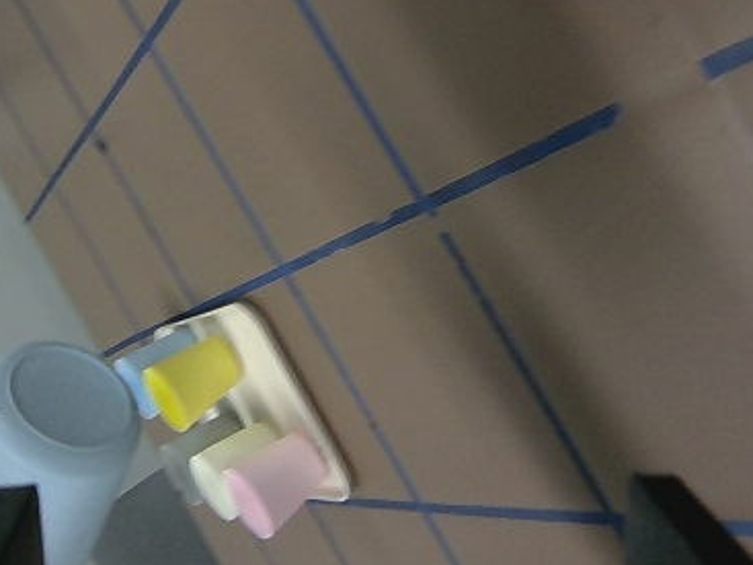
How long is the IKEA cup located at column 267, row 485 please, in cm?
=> roughly 10.0 cm
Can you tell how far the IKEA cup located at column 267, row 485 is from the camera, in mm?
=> roughly 927 mm
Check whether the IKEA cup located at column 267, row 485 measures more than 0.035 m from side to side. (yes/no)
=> yes
